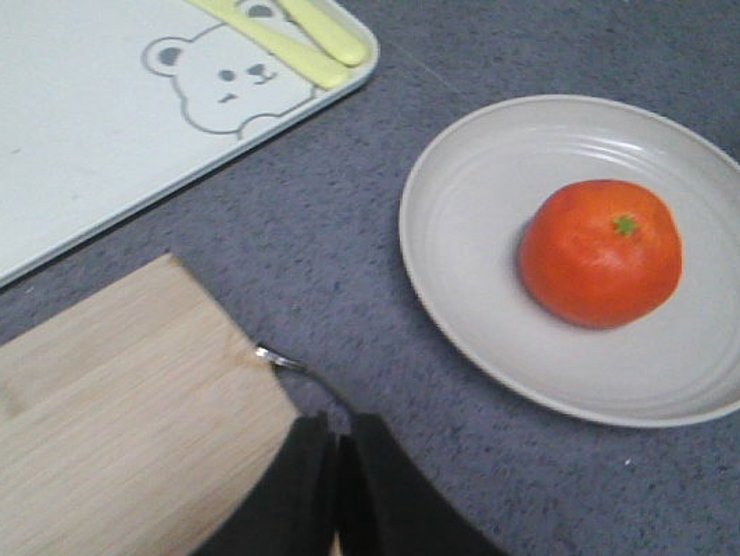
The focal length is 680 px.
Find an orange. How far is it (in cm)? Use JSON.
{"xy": [600, 250], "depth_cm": 30.4}
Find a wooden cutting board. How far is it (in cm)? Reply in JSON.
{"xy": [65, 466], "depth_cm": 28.1}
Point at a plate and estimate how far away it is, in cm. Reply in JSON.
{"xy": [699, 357], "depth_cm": 33.9}
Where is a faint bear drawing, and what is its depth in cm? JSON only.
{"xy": [229, 82], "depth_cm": 41.6}
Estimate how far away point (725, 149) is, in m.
0.416
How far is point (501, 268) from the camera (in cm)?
36.3
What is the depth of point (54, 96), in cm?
40.3
